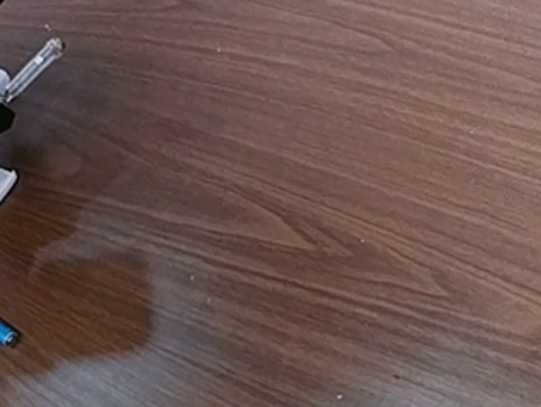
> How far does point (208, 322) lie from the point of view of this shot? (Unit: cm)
Looks like 31 centimeters.
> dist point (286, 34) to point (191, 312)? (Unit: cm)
Straight line: 25 centimeters.
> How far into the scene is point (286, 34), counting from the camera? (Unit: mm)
456 millimeters.
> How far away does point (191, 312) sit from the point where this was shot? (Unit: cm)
Depth: 32 centimeters.
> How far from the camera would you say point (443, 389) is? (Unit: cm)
Roughly 27 centimeters from the viewpoint.
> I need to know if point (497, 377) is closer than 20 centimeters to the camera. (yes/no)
no
